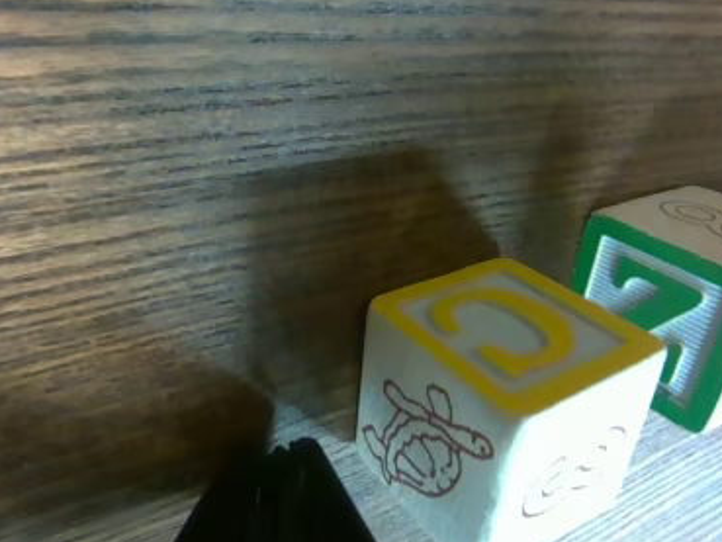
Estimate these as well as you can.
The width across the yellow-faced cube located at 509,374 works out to 4 centimetres.
